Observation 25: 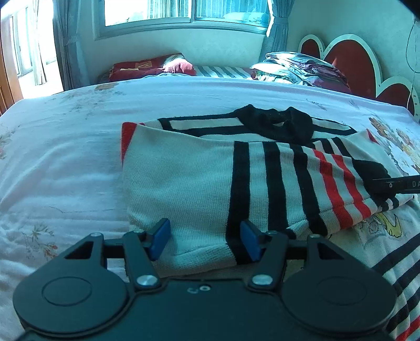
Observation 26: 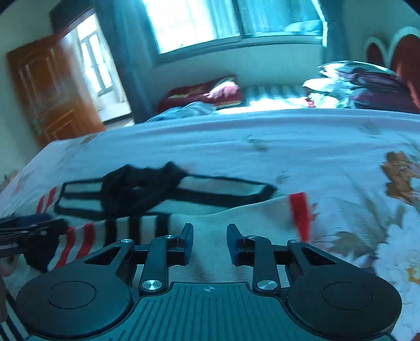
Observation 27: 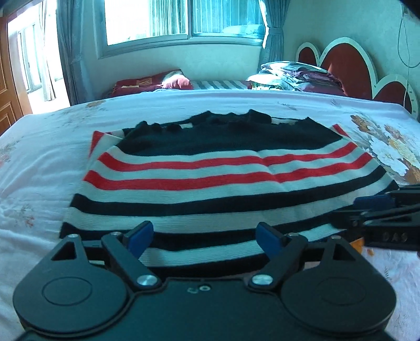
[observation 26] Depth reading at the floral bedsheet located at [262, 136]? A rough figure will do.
319 millimeters.

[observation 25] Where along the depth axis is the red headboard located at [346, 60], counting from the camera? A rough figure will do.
1079 millimeters.

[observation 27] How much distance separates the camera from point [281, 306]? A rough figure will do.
47 millimeters.

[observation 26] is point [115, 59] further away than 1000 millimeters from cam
Yes.

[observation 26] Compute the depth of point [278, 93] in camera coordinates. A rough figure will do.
1315 millimeters.

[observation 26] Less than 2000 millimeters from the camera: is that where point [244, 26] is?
Yes.

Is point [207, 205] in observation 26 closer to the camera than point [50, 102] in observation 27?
Yes.

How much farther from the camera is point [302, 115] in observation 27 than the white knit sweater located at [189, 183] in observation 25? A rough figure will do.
226 millimeters.

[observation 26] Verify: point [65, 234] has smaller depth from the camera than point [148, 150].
Yes.

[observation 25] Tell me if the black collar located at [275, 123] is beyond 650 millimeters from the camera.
No.

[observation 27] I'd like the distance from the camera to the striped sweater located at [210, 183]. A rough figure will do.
215 millimeters.

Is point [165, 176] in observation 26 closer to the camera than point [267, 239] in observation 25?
No.

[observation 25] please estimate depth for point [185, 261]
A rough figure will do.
129 millimeters.

